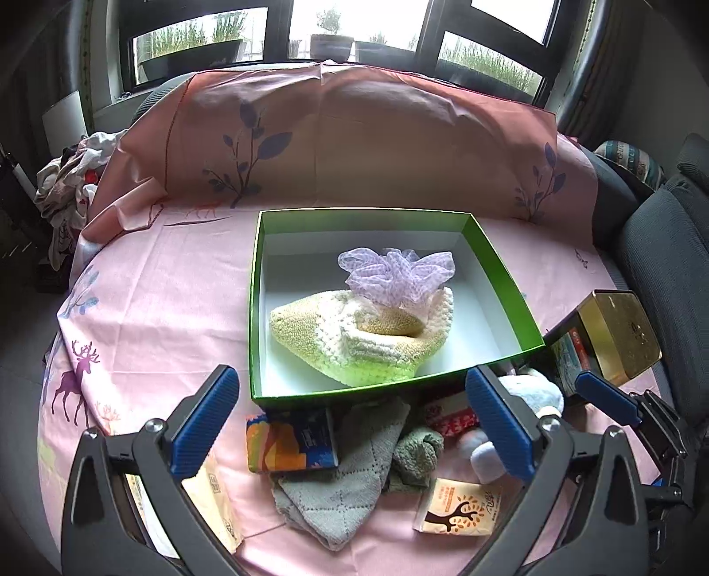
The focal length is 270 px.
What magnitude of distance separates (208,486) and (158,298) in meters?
0.23

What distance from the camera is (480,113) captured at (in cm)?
40.8

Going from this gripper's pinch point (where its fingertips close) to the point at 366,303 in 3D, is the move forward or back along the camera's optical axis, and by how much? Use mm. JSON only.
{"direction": "forward", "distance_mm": 108}

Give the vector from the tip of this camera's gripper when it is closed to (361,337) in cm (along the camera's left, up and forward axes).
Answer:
(-0.5, -0.3, 8.0)

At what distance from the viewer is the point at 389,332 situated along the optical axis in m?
0.23

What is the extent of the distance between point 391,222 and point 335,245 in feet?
0.25

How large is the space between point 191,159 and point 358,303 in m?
0.39

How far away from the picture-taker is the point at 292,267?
0.32m

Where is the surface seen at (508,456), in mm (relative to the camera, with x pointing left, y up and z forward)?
(-49, -53, 65)

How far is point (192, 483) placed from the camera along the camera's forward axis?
131 mm

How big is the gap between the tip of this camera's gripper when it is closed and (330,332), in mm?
108

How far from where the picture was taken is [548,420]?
0.210 feet

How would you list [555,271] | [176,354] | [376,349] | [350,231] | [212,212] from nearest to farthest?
[376,349] < [176,354] < [350,231] < [212,212] < [555,271]

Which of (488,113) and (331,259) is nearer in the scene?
(331,259)

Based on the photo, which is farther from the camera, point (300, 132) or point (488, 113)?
point (488, 113)

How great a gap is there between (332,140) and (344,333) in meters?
0.33

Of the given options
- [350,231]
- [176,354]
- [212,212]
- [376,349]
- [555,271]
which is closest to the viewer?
[376,349]

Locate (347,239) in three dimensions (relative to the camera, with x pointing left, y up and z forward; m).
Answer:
(0.010, 0.063, 0.332)

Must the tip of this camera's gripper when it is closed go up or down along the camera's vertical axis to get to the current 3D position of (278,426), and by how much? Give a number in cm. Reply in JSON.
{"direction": "down", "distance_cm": 7.4}

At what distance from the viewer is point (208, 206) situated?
0.37m

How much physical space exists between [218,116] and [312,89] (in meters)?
0.16

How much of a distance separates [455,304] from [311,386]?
0.20 meters

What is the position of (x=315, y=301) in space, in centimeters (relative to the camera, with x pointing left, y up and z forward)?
(3.9, -1.1, 26.5)

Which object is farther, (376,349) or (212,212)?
(212,212)

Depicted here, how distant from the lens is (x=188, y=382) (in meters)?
0.22

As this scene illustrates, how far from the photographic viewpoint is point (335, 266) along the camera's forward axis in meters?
0.33

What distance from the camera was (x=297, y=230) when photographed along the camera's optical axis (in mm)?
305
